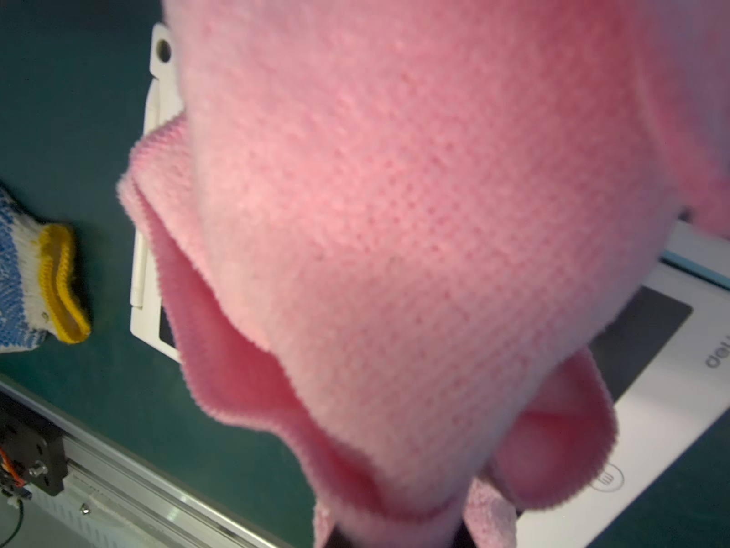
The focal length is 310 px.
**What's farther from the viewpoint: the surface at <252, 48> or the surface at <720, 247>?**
Looking at the surface at <252, 48> and the surface at <720, 247>, the one further back is the surface at <720, 247>.

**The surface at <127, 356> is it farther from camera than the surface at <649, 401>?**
yes

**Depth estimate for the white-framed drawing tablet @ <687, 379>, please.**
In this image, the depth of the white-framed drawing tablet @ <687, 379> is roughly 98 mm.

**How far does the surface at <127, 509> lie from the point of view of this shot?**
The surface at <127, 509> is at a depth of 280 mm.

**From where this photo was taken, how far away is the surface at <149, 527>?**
The surface at <149, 527> sits 275 mm from the camera.

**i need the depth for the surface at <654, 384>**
The depth at the surface at <654, 384> is 102 mm.

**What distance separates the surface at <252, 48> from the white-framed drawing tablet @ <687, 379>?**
The Euclidean distance from the surface at <252, 48> to the white-framed drawing tablet @ <687, 379> measures 152 mm.

